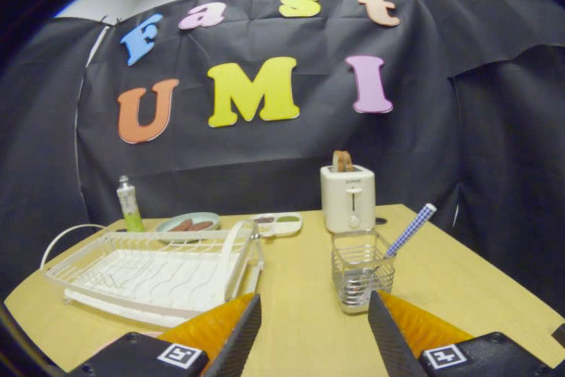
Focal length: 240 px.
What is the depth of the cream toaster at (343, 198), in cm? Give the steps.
Real span ≈ 12.4 cm
Edges: (322, 199), (375, 198)
Span in pixels = √((375 - 322)² + (199 - 198)²) = 53 px
Depth = focal length · real span / span in pixels = 240 · 12.4 / 53 = 56.2 cm
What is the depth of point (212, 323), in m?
0.097
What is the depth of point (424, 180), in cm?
91.6
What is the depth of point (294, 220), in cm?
67.6
